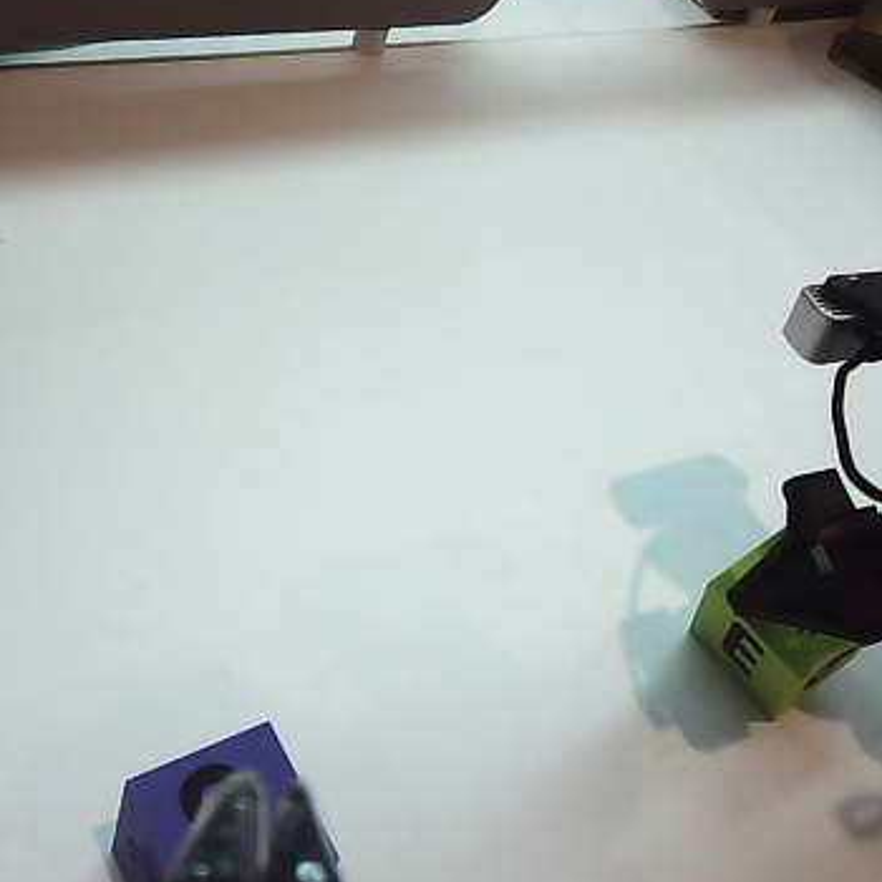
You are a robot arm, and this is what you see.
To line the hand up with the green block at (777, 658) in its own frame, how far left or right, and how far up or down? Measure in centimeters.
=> right 17.0, down 25.5
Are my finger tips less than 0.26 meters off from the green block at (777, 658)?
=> No.
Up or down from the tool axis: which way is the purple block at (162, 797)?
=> down
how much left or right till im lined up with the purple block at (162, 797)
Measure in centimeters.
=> left 6.1
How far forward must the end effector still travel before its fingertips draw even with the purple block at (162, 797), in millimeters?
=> 182
